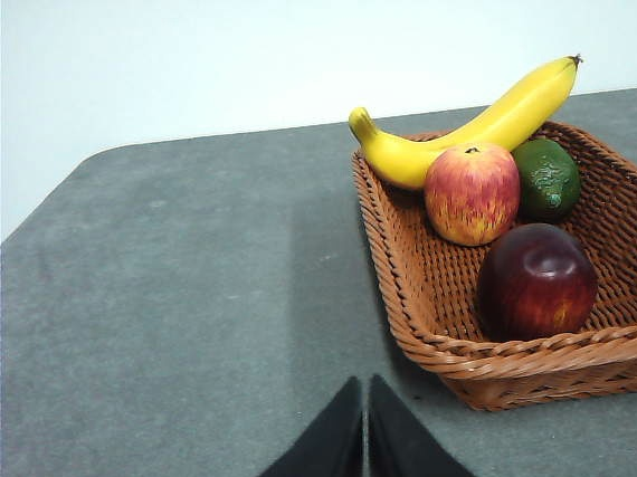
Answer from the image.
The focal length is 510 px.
gripper aperture needed for the apple at <473, 179>? Give it in millimeters. Answer in a sentence.
I'd put it at 66 mm.
How far is it from the apple at <473, 179> over to the banana at <400, 161>? Give it in millimeters. Tell me briefly.
Around 70 mm, point to point.
How far does the camera sit from the banana at <400, 161>? Give it in millimeters. Tell me briefly.
Roughly 391 mm from the viewpoint.
